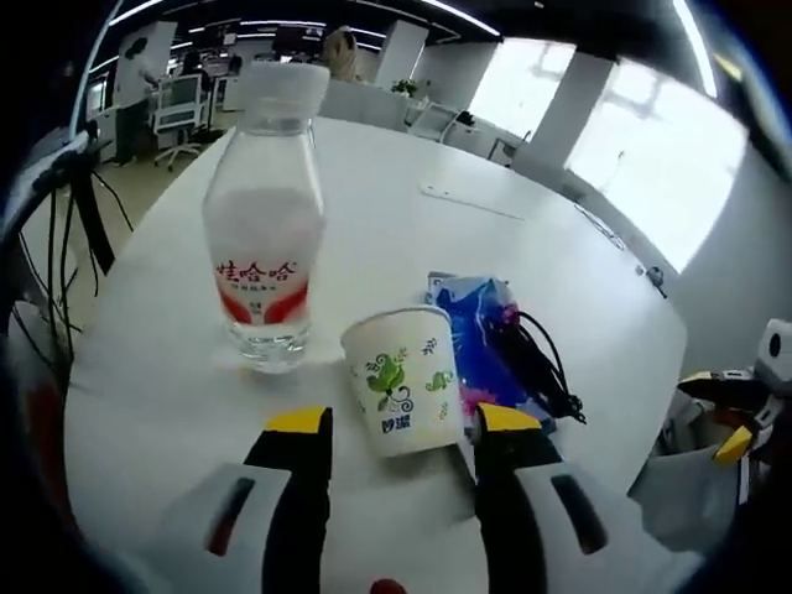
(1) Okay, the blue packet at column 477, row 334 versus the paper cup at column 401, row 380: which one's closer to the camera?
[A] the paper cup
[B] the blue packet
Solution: [A] the paper cup
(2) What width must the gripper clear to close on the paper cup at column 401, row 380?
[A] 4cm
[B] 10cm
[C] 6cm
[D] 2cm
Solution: [C] 6cm
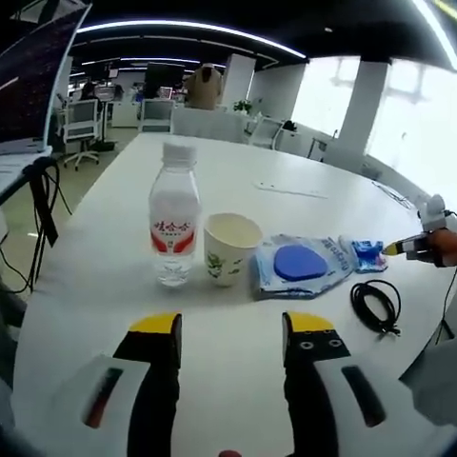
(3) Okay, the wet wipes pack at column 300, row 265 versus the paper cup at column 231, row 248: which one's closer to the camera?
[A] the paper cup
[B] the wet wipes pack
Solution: [A] the paper cup
